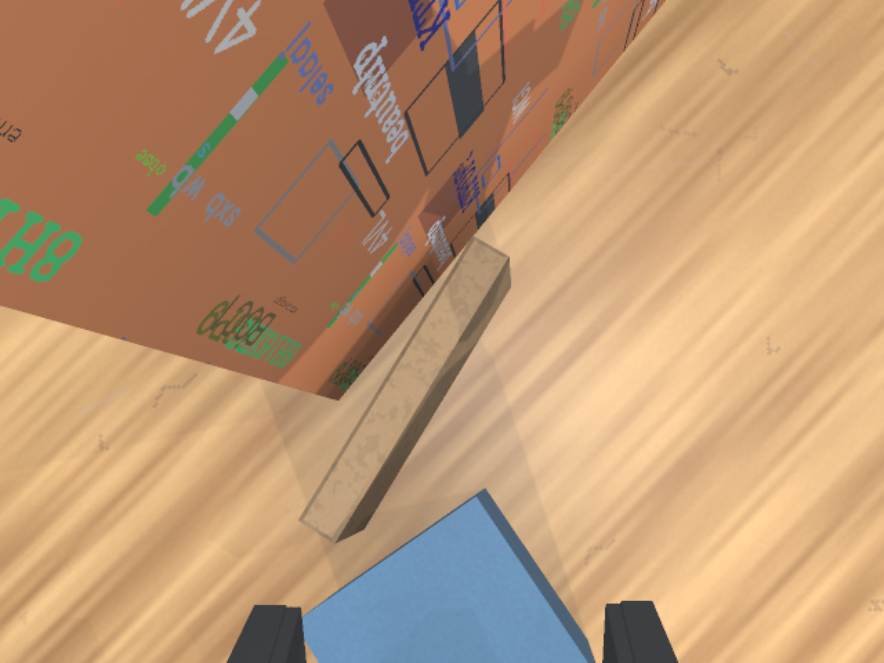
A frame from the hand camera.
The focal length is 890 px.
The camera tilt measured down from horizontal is 81 deg.
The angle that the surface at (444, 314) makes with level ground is 0 deg.
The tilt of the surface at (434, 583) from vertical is 90 deg.
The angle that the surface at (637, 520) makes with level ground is 0 deg.
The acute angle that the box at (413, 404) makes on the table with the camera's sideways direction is 59 deg.
